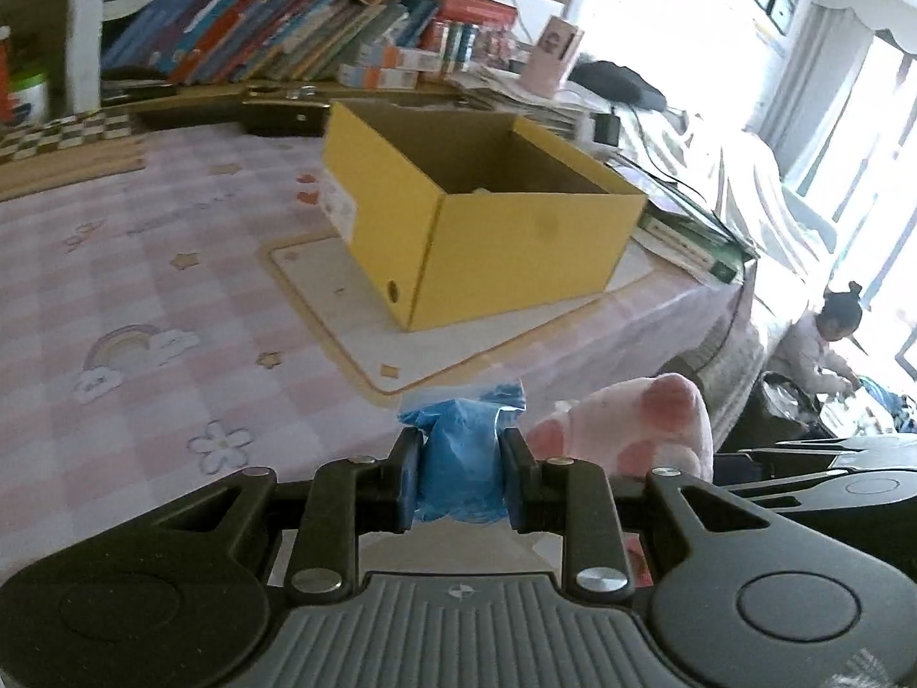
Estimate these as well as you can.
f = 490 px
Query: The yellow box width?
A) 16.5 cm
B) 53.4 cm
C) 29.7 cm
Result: C
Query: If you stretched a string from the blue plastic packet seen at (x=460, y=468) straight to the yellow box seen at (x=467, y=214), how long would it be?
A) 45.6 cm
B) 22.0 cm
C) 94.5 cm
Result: B
